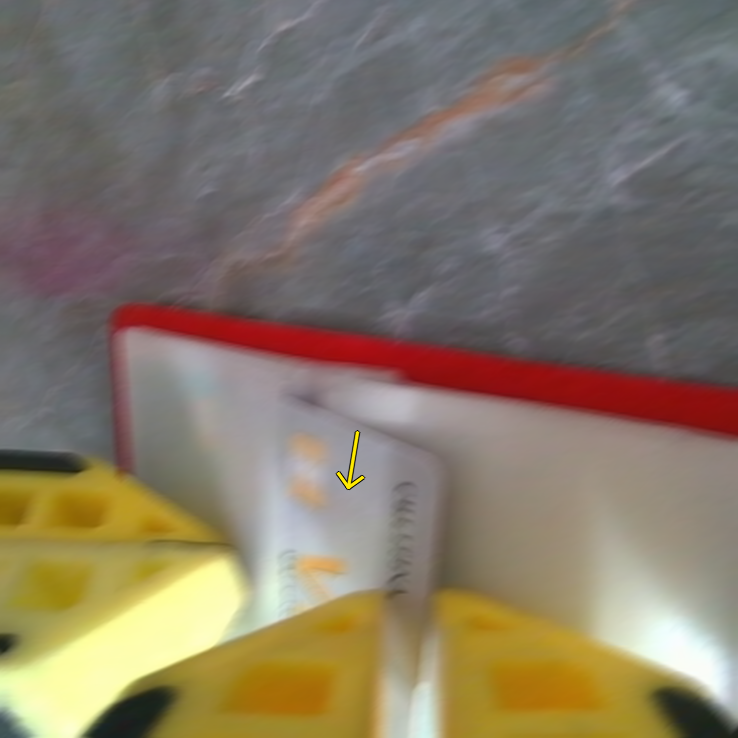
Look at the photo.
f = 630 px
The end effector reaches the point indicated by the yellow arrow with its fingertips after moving 0.4 inches left, 0.5 inches up and 0.6 inches forward.
